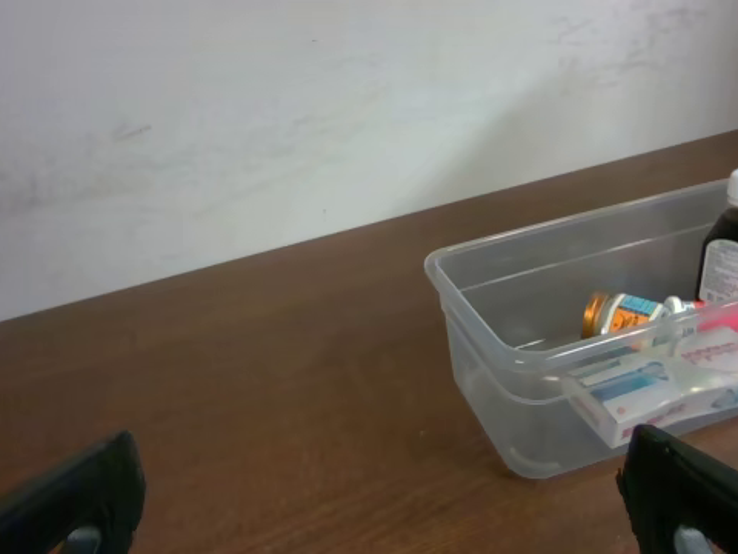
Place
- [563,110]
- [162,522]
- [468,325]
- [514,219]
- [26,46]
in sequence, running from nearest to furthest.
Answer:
[468,325] < [162,522] < [26,46] < [514,219] < [563,110]

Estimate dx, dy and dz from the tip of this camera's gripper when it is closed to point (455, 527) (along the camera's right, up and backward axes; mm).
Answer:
(45, -103, -175)

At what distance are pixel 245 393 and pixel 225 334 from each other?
3.81 inches

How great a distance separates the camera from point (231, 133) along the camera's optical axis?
568mm

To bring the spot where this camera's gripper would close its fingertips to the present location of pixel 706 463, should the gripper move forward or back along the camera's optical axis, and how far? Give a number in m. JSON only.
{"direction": "back", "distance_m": 0.022}

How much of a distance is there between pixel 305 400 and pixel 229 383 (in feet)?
0.240

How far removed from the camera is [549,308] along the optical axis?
37.0 centimetres

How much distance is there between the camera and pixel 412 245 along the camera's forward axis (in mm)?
591

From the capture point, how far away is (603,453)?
0.284 meters

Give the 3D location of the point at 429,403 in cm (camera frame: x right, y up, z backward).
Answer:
(4.4, -9.1, -35.9)

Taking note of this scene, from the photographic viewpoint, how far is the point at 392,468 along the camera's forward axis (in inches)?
12.35

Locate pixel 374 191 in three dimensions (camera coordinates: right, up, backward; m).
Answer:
(0.008, 0.110, -0.648)

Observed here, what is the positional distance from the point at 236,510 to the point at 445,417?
0.146m

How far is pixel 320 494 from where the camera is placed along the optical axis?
0.304 meters

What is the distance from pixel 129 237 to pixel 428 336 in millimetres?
372

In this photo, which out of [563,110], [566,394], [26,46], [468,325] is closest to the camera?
[566,394]

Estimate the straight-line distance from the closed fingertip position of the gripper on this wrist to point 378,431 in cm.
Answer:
25.7

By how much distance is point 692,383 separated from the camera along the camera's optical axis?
0.283 meters

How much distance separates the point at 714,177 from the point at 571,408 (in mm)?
553

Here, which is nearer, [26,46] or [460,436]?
[460,436]

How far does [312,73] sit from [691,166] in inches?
20.93

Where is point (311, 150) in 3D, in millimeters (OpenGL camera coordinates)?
(-68, 152, -602)

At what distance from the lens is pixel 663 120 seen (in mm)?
741

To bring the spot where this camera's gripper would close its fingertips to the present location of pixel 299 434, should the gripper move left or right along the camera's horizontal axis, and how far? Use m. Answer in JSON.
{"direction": "left", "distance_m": 0.051}

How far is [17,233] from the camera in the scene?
21.46 inches

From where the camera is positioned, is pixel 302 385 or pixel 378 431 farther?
pixel 302 385

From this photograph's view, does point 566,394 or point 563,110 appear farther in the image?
point 563,110
